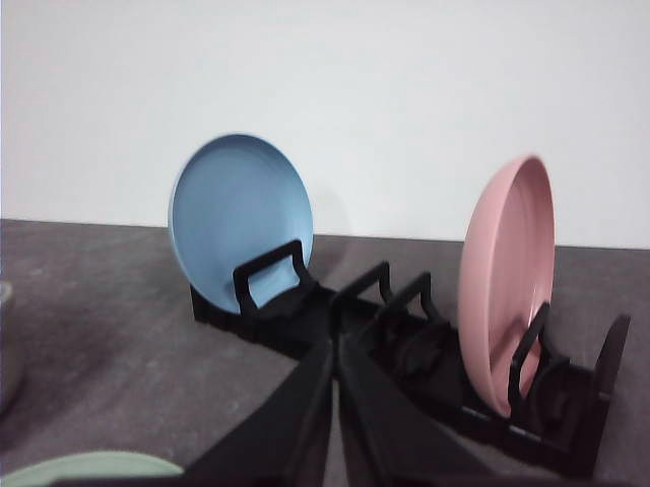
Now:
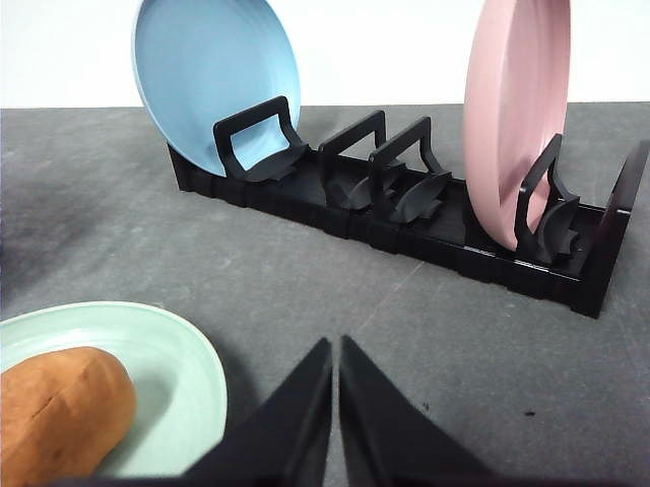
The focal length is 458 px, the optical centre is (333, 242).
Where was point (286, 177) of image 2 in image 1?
[296, 314]
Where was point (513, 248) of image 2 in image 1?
[506, 416]
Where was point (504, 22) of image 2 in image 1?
[490, 232]
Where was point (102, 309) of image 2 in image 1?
[117, 460]
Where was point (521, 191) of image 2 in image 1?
[513, 364]
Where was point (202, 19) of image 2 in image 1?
[232, 175]
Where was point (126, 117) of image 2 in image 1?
[150, 237]
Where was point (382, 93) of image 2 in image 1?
[389, 225]
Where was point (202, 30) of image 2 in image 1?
[231, 184]
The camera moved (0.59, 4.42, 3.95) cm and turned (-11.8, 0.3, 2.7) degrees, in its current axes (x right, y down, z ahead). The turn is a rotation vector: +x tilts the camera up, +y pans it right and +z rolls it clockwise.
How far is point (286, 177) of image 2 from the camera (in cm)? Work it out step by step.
Same point in image 1: (296, 314)
Lens distortion: small
With the camera's turn undone = (296, 314) rotated by (11.8, -0.3, -2.7) degrees = (295, 221)
Disparity in y = 221 - 177 = 44 px
Pixels from centre = 221 - 242 = -21 px
Depth = (focal length * move down - pixels from centre * move ahead) / disparity = (458 * 4.42 - (-21) * 3.95) / 44 = (2024.36 - (-82.95)) / 44 = 2107.31 / 44 = 47.9 cm
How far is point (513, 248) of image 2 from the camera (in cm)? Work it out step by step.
Same point in image 1: (506, 416)
Lens distortion: small
With the camera's turn undone = (506, 416) rotated by (11.8, -0.3, -2.7) degrees = (500, 307)
Disparity in y = 307 - 248 = 59 px
Pixels from centre = 307 - 242 = 65 px
Depth = (focal length * move down - pixels from centre * move ahead) / disparity = (458 * 4.42 - 65 * 3.95) / 59 = (2024.36 - 256.75) / 59 = 1767.61 / 59 = 30.0 cm
